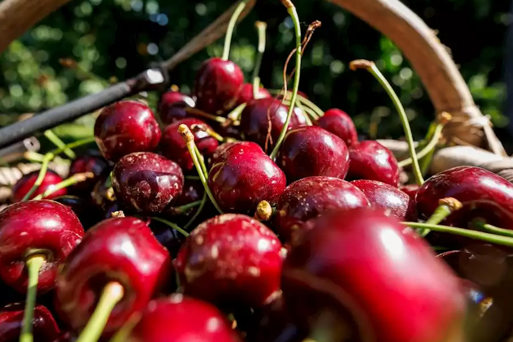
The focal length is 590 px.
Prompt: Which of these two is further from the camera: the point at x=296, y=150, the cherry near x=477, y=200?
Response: The point at x=296, y=150

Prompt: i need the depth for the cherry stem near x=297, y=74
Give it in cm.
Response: Roughly 17.6 centimeters

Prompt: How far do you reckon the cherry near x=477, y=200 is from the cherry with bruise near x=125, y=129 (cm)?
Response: Roughly 10.3 centimeters

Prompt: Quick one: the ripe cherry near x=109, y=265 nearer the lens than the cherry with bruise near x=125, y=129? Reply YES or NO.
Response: YES

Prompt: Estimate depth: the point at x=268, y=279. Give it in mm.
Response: Roughly 121 millimeters

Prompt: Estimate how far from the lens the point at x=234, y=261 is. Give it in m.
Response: Roughly 0.119 meters

